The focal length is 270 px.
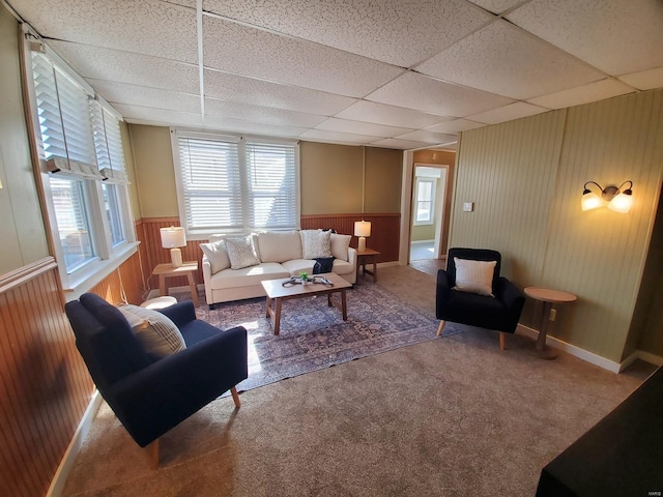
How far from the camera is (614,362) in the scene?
228 centimetres

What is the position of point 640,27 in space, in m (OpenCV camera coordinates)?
(1.46, -1.05, 1.27)

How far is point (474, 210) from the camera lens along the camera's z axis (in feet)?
11.1

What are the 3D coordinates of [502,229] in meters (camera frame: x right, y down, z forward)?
(1.96, -0.22, 3.05)

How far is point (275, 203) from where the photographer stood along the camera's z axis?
14.5ft

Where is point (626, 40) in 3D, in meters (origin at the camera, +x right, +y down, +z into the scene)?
(1.52, -1.07, 1.38)

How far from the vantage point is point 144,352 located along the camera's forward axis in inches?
54.5

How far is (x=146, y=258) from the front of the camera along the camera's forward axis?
12.1 ft

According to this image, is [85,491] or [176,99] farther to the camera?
[176,99]

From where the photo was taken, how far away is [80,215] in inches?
84.7

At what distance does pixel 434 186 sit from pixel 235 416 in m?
7.65

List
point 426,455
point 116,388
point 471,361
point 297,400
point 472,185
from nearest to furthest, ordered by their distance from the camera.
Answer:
1. point 116,388
2. point 426,455
3. point 297,400
4. point 471,361
5. point 472,185

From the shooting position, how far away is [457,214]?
3619mm

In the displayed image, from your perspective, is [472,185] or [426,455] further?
[472,185]

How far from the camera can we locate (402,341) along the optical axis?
8.73 feet

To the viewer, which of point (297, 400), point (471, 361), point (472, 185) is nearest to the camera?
point (297, 400)

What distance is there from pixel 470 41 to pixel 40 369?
9.15 feet

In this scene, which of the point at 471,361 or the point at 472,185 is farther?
the point at 472,185

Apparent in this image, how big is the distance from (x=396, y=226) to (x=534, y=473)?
4.37 m

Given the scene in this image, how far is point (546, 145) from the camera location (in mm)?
2598

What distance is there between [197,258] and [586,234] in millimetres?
4577

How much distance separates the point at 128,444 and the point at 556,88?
3750 millimetres

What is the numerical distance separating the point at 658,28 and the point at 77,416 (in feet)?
12.1
